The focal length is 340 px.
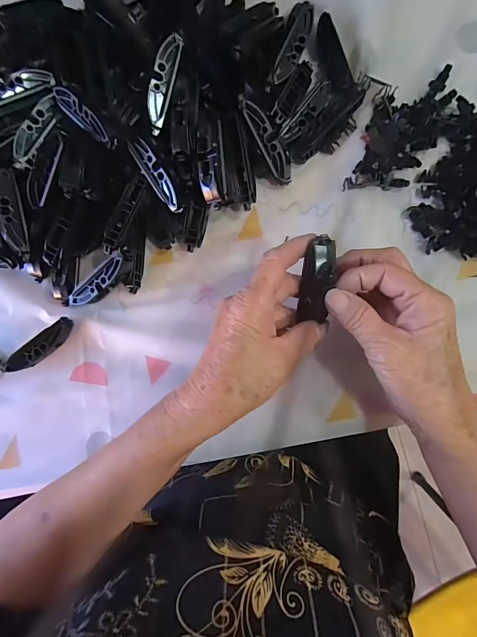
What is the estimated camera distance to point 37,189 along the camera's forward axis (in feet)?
0.986

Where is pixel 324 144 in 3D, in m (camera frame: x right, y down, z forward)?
(0.080, -0.163, 0.322)

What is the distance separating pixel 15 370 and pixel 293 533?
11.41 inches

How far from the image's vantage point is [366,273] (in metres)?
0.238

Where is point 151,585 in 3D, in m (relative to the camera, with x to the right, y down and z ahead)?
(-0.056, 0.173, 0.223)

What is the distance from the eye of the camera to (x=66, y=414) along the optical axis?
33.4 cm

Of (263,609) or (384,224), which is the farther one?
(384,224)

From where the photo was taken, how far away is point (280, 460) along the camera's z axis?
1.209 feet

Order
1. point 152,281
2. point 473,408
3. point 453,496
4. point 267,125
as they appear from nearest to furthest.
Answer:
point 473,408 < point 453,496 < point 267,125 < point 152,281

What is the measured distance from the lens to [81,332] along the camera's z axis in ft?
1.110

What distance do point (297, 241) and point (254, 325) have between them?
7.0 centimetres

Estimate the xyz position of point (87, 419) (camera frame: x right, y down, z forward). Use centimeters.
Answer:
(-14.6, 9.7, 33.2)

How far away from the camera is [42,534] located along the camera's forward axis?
227mm

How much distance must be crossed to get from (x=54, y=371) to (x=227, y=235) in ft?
0.709

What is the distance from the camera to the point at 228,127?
30.2 centimetres

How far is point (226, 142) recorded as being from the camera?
303 millimetres

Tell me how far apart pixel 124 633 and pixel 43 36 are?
18.45 inches

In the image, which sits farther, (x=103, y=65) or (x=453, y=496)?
(x=103, y=65)

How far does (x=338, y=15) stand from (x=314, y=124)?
0.107 meters

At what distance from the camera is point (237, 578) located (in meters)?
0.238

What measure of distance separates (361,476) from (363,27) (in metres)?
0.443

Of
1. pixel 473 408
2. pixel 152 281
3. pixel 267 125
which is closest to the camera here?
pixel 473 408
